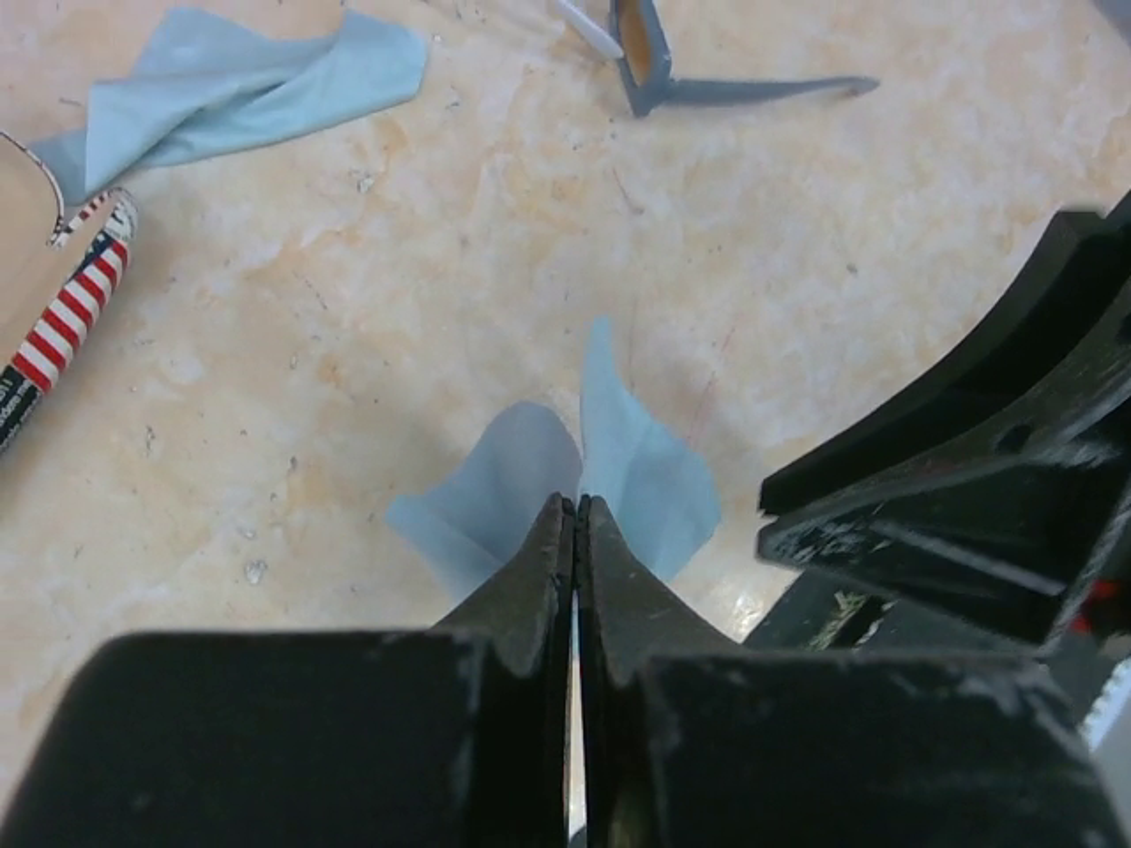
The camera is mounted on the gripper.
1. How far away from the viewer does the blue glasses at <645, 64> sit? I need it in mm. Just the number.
320
